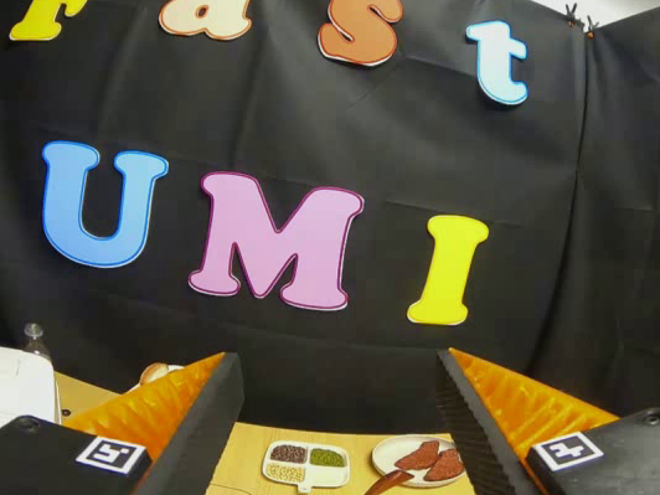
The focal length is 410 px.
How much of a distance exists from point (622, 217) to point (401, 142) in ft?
2.039

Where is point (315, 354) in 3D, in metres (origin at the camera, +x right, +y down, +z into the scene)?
(-0.033, 0.280, 0.883)

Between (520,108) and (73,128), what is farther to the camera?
(520,108)

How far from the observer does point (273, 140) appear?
2.783ft

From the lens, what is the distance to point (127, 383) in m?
0.845

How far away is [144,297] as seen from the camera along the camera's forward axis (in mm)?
834

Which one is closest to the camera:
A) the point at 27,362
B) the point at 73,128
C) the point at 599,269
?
the point at 27,362

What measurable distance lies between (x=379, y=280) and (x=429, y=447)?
0.446 m

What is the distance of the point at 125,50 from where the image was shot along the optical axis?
759 millimetres

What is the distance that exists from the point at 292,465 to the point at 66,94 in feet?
3.408

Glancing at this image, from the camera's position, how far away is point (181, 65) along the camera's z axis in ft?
2.642

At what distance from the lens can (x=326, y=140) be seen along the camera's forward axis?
0.864 meters

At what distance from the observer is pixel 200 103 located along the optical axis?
82.2 centimetres

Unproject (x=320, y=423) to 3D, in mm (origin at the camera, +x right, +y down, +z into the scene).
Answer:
(-25, 499, 895)

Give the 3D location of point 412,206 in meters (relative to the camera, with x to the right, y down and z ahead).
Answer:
(0.190, -0.104, 0.894)

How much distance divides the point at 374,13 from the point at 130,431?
1100 mm

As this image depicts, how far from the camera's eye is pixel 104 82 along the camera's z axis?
2.505 ft

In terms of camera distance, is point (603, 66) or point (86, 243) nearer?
point (86, 243)

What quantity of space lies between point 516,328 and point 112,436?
40.45 inches

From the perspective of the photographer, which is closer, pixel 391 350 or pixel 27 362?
pixel 27 362

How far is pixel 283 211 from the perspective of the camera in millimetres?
861

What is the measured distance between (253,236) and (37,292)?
22.78 inches

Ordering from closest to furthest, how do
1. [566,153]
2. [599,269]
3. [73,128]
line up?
[73,128], [599,269], [566,153]
